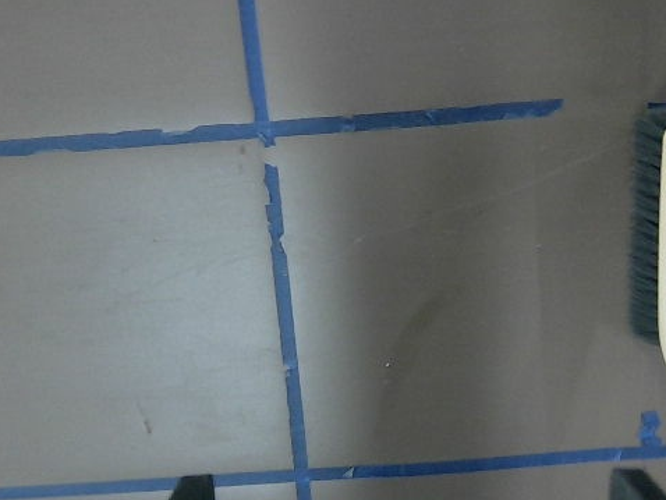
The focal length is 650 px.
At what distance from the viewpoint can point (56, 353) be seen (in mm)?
437

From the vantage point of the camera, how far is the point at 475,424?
437mm

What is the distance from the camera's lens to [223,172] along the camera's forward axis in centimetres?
40.8

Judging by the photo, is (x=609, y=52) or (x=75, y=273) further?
(x=75, y=273)

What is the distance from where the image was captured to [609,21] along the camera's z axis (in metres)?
0.381

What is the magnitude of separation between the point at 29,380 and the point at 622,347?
39.7 cm

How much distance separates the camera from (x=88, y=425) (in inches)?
17.60

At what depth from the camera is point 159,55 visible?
0.395m

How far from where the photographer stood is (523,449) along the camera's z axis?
440mm

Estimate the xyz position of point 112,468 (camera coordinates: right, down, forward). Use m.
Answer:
(-0.153, 0.152, 0.453)

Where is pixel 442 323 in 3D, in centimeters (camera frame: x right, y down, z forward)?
(7.2, 4.9, 42.4)

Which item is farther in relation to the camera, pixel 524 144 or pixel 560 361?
pixel 560 361

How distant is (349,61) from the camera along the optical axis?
15.41 inches

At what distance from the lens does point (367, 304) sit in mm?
423

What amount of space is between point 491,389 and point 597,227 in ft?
0.418

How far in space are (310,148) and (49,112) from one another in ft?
0.528

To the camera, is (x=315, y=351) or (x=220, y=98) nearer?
(x=220, y=98)

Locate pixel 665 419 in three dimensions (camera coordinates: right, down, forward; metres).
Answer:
(0.227, 0.116, 0.432)

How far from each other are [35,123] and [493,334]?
1.049 ft

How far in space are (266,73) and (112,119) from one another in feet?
0.327

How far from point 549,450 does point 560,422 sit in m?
0.022
